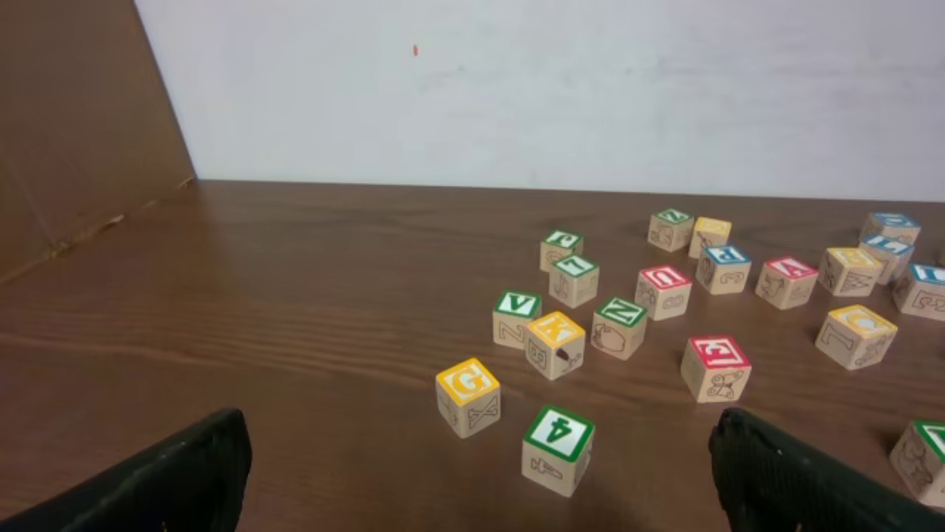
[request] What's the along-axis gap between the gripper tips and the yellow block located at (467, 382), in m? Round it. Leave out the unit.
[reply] 0.16
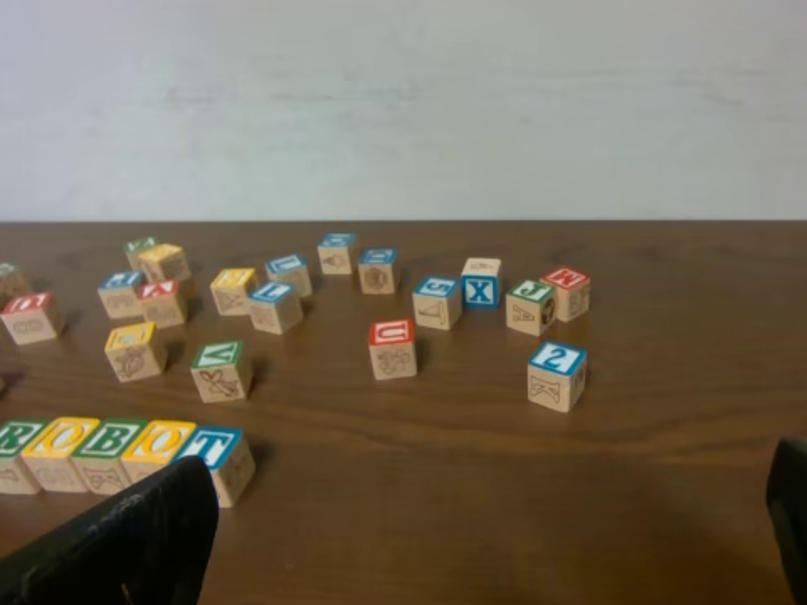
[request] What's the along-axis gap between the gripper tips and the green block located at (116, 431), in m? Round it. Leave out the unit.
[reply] 0.18
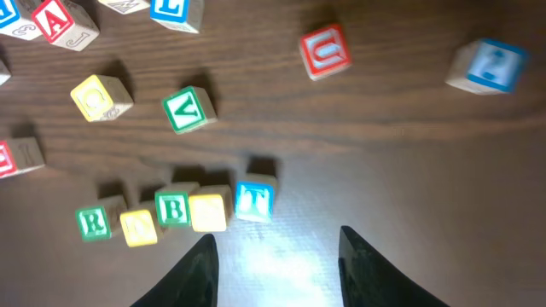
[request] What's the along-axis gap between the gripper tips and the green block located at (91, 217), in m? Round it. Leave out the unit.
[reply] 0.13
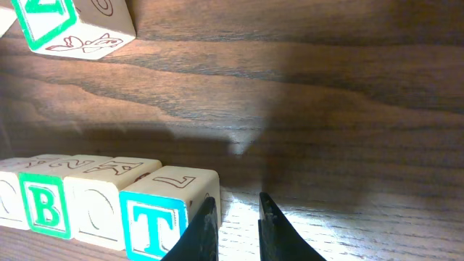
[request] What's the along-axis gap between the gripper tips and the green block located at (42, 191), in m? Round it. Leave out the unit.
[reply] 0.01
